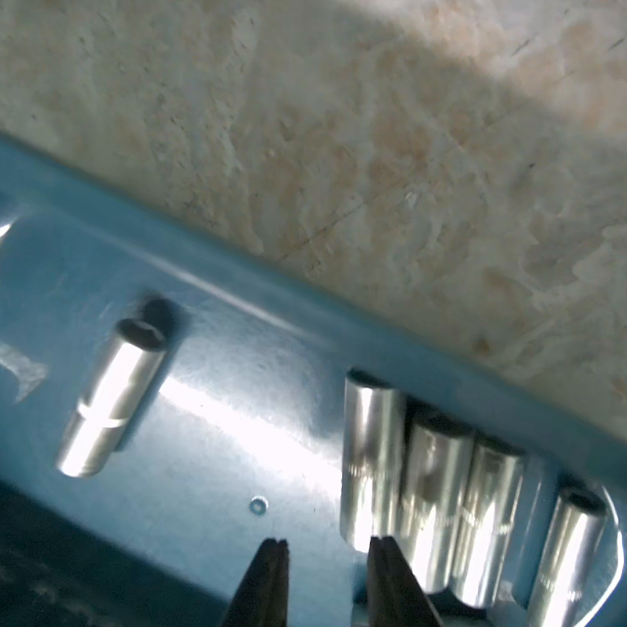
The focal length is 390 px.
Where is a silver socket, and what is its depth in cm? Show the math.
Pixel: (487, 520)
Opposite edges: (460, 518), (512, 529)
Span in the image = sqrt((512 - 460)^2 + (529 - 518)^2) = 53 px
Real span ≈ 1.5 cm
Distance = focal length * real span / span in the image = 390 * 1.5 / 53 = 11.0 cm
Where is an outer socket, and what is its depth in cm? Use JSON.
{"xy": [124, 373], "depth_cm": 11.4}
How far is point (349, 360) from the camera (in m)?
0.099
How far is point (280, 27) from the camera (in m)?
0.095
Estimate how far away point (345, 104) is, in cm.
9.8
